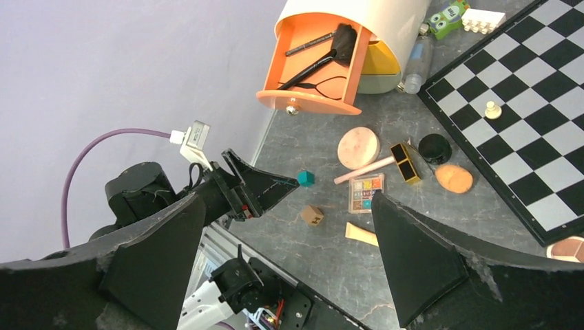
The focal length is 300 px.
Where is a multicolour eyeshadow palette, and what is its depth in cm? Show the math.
Location: (366, 185)
Edges: (366, 175), (366, 212)
Size in the image = 212 − 175 = 37 px
Actual size ≈ 7.2 cm
Depth = focal length × actual size ÷ size in the image = 300 × 7.2 ÷ 37 = 58.4 cm
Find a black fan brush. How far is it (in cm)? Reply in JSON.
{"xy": [339, 54], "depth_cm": 46.8}
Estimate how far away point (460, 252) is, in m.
0.075
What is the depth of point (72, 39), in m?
0.555
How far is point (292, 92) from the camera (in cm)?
43.6
